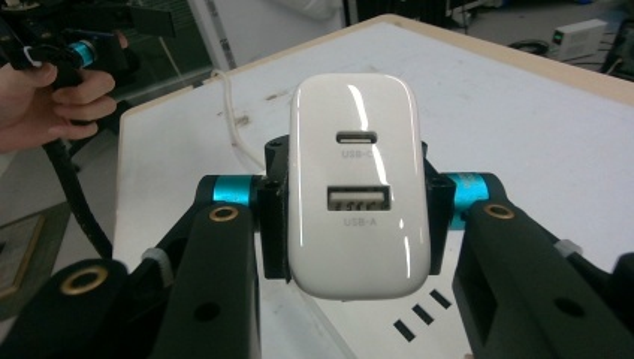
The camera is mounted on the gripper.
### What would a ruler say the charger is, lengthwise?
6.0 cm.

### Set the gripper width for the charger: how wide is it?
3.5 cm.

